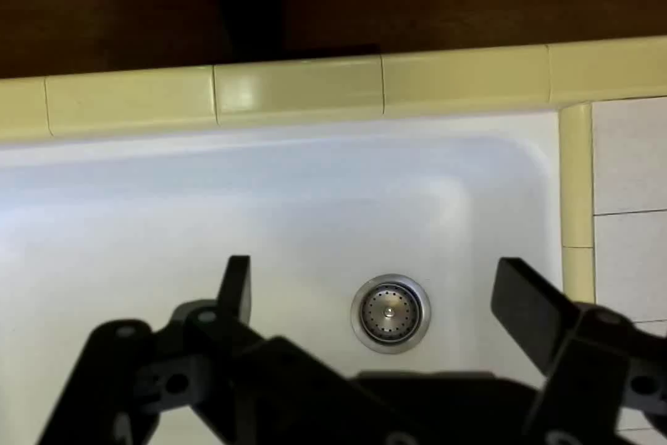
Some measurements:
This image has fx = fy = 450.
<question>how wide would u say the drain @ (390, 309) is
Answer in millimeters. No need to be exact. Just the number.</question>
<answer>110</answer>
